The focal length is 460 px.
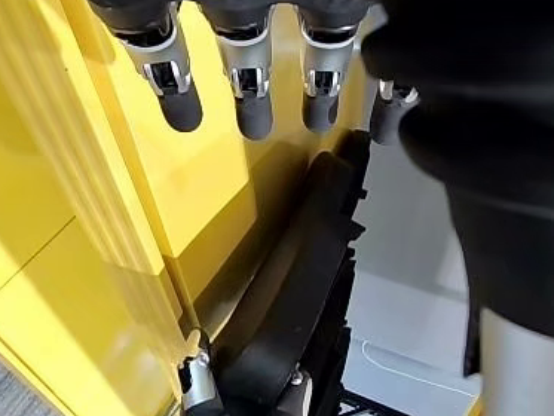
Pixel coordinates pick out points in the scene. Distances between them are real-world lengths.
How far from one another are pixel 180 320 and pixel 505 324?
289 mm

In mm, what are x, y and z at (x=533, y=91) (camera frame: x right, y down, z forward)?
(28, -12, 51)

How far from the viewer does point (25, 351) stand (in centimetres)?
77.7

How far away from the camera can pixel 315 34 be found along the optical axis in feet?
0.470

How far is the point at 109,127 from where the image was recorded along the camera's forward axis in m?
0.221

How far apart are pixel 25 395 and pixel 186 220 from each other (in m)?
1.092

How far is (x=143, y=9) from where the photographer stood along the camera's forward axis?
10.6 cm

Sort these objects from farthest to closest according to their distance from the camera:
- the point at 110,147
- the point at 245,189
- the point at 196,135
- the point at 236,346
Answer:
the point at 245,189
the point at 196,135
the point at 236,346
the point at 110,147

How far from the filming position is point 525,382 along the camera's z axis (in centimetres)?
6.6

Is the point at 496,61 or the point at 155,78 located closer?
the point at 496,61

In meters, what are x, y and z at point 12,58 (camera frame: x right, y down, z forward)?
(-0.115, -0.065, 0.207)

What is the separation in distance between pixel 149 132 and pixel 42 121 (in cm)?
5.0

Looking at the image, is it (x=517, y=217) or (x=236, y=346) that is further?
(x=236, y=346)

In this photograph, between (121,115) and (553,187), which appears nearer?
(553,187)

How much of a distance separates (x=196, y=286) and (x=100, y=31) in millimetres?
185

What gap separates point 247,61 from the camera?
153mm

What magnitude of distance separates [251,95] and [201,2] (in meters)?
0.072

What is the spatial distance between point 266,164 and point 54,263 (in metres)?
0.577

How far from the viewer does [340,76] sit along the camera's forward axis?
0.530 feet

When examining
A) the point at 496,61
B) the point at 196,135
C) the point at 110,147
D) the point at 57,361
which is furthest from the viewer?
the point at 57,361

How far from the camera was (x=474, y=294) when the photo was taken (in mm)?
70

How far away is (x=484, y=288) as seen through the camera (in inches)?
2.61

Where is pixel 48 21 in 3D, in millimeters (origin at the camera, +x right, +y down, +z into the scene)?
(-88, -71, 184)
